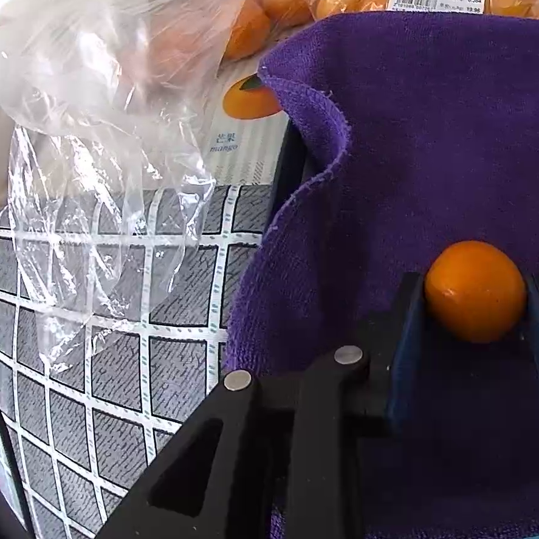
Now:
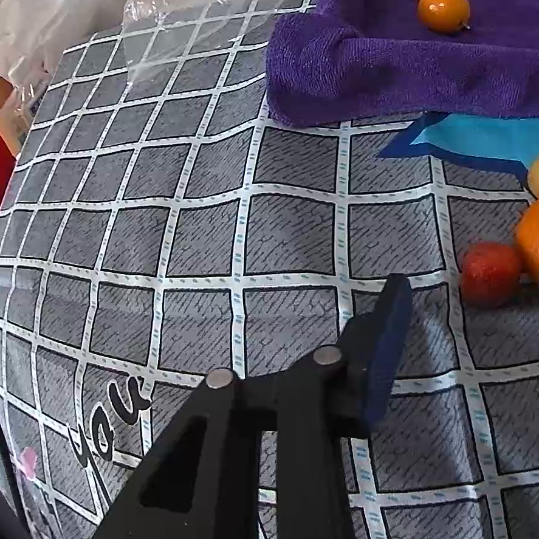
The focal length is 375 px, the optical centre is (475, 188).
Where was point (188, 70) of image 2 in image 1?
[102, 353]
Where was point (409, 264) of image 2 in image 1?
out of view
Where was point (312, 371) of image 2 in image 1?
on the gripper
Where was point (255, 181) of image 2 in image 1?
out of view
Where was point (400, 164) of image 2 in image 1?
out of view
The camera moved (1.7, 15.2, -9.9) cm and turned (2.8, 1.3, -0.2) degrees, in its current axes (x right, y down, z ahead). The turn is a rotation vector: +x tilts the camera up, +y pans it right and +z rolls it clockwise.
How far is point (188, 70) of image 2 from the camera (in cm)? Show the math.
Match in image 1: (102, 353)
Lens distortion: too large to triangulate
Depth: about 17.8 cm
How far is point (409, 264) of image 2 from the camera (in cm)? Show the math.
Match in image 1: out of view, so can't triangulate
Depth: about 13.6 cm
